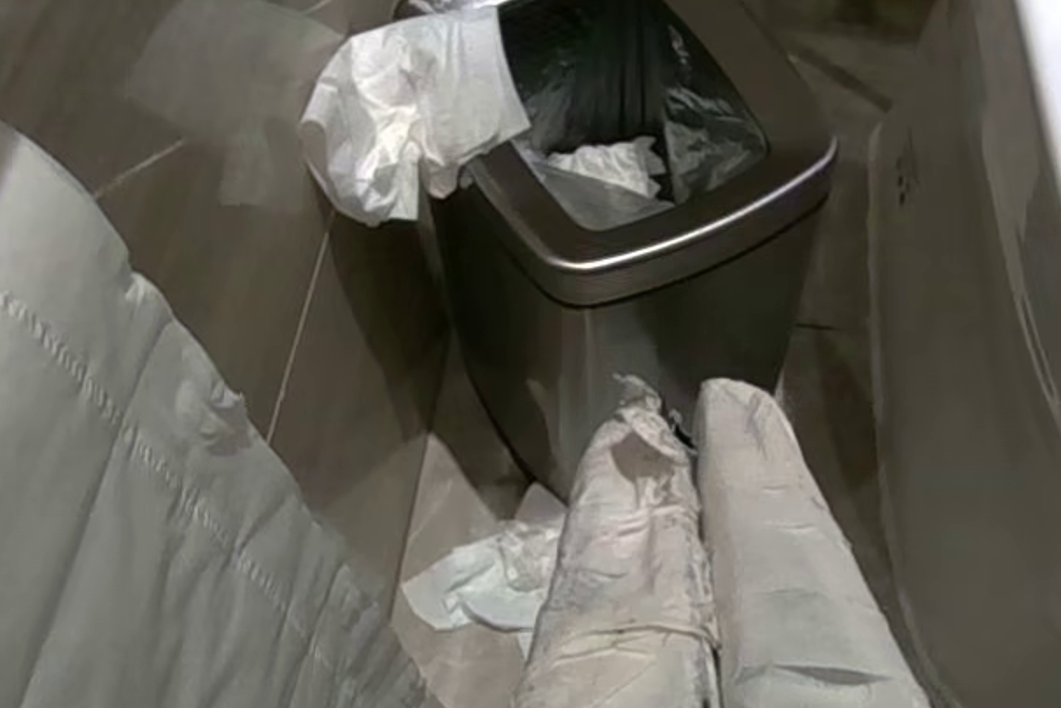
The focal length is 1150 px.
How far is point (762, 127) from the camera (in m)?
0.576
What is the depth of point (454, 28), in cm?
55.4
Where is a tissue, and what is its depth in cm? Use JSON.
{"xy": [415, 104], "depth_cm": 55.6}
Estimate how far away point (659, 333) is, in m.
0.591
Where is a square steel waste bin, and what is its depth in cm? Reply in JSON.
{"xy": [650, 293], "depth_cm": 55.3}
